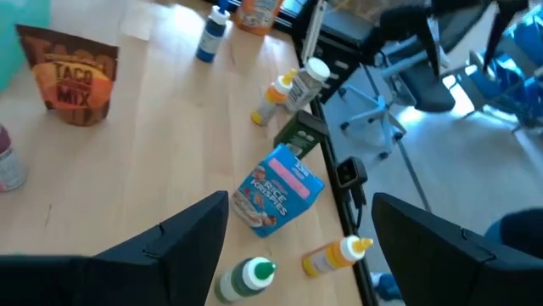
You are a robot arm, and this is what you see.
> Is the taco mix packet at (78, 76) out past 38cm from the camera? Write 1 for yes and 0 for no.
0
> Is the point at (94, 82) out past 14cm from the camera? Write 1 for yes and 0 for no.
1
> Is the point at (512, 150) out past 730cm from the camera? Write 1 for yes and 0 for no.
0
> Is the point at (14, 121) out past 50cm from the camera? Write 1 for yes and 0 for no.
0
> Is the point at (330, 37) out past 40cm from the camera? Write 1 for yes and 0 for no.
1
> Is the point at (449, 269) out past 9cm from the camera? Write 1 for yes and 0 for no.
0
